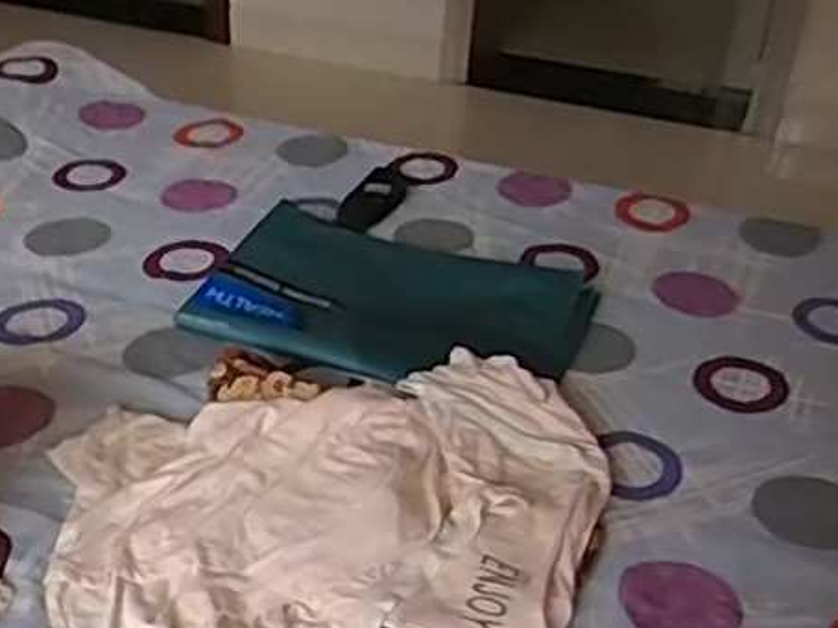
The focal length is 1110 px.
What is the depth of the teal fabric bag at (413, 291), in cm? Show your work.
Endpoints: (213, 272), (575, 360)
Actual size ≈ 38.8 cm
Apparent size = sqrt((575 - 213)^2 + (360 - 272)^2) = 373 px
Depth = focal length * actual size / apparent size = 1110 * 38.8 / 373 = 115.5 cm
